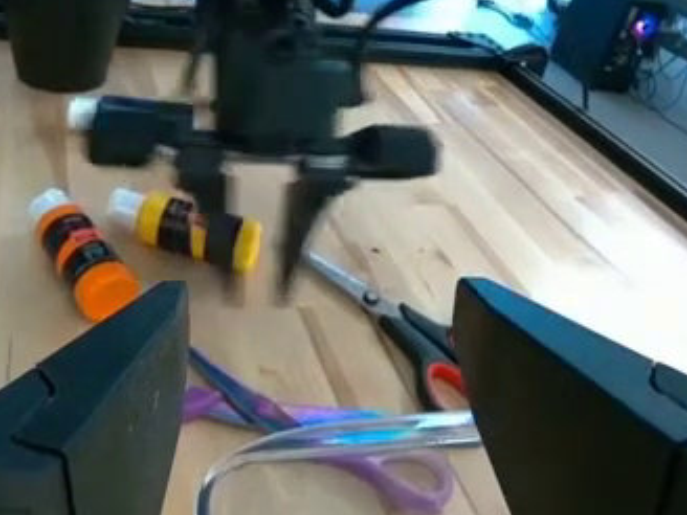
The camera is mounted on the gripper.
Suppose the image is mirrored top-to-bottom; is the purple scissors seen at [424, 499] then positioned higher in it than the yellow paint bottle seen at [223, 243]? Answer: yes
A gripper heading camera-left to come level with the purple scissors halts here. Which error is this, overshot or stopped short? Answer: overshot
If someone who confuses left with right were asked to point at the object on the left here, which would they point at, the yellow paint bottle seen at [223, 243] or the purple scissors? Answer: the purple scissors
If the photo is rotated 90 degrees clockwise, which ends up farther left: the yellow paint bottle seen at [223, 243] or the purple scissors? Answer: the purple scissors
If this photo were rotated 360 degrees, which side would the yellow paint bottle seen at [223, 243] be on, left or right? Answer: left
